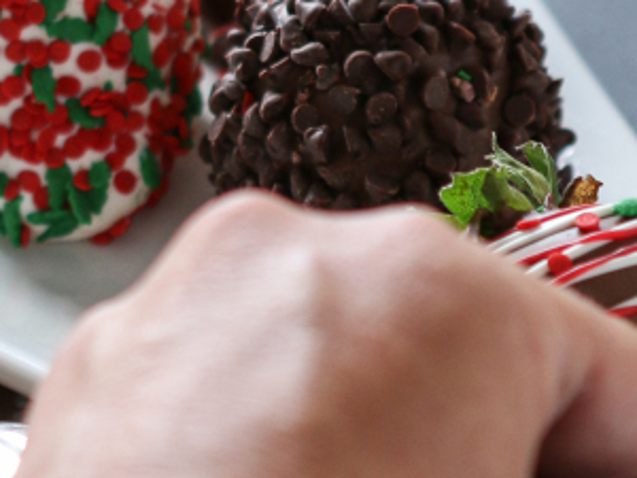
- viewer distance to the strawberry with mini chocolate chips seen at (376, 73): 46.7 cm.
